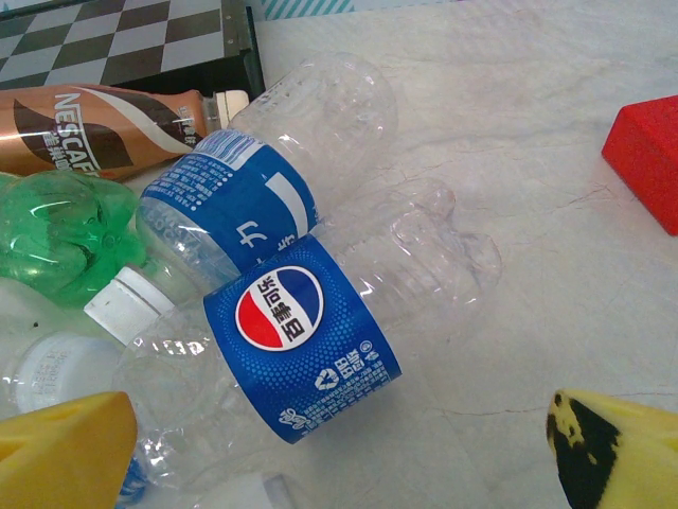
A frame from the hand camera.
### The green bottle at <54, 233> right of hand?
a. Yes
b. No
b

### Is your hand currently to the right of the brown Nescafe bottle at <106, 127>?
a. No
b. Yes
b

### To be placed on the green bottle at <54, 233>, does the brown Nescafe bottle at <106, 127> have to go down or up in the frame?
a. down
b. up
a

